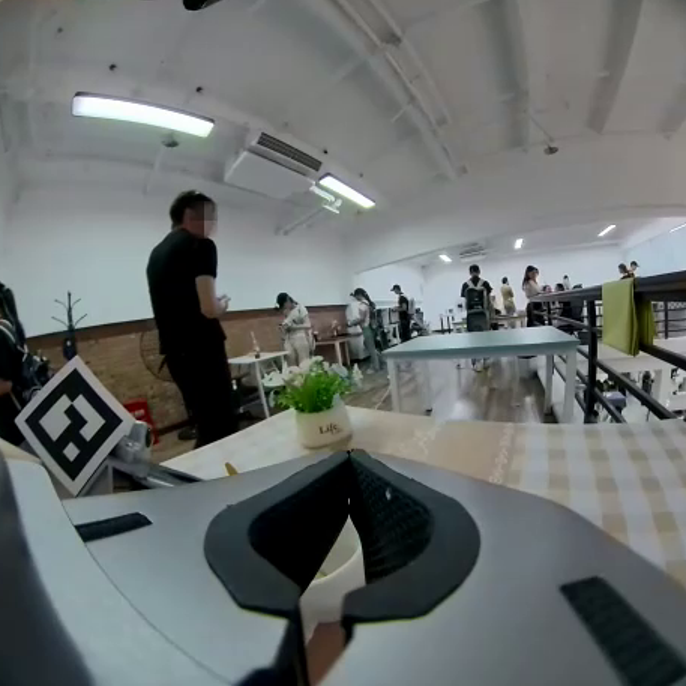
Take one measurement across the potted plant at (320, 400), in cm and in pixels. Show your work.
True size ≈ 15.0 cm
Opposite edges: (306, 361), (335, 442)
Apparent size = √((335 - 306)² + (442 - 361)²) = 86 px
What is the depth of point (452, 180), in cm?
274.0
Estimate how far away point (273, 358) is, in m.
2.260
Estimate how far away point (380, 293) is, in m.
4.533
